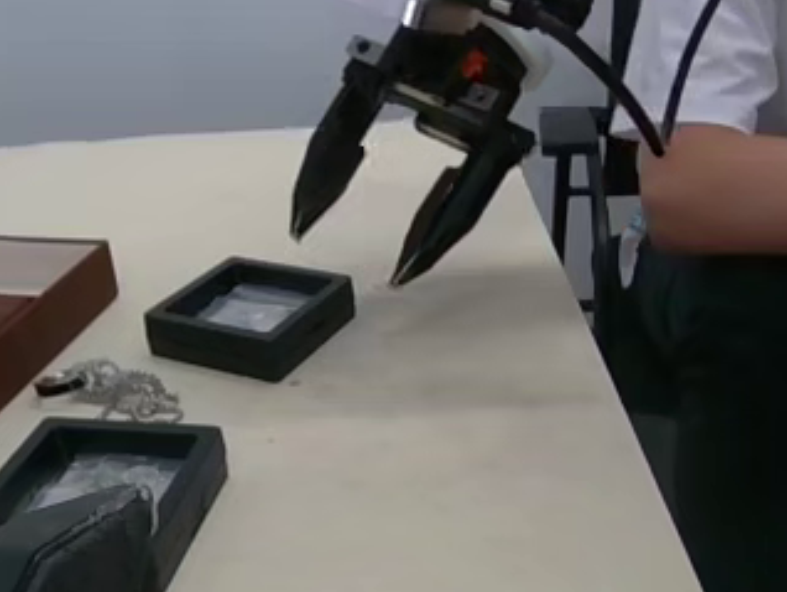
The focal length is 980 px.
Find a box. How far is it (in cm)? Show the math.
Location: (251, 318)
Edge pixels: (161, 303), (334, 332)
Span in pixels = √((334 − 161)² + (332 − 303)²) = 175 px
Actual span ≈ 7.8 cm
Distance from the camera = focal length × actual span ÷ span in pixels = 980 × 7.8 ÷ 175 = 43.7 cm
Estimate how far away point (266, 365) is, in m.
0.41
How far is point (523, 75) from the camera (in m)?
0.39
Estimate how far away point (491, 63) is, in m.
0.39
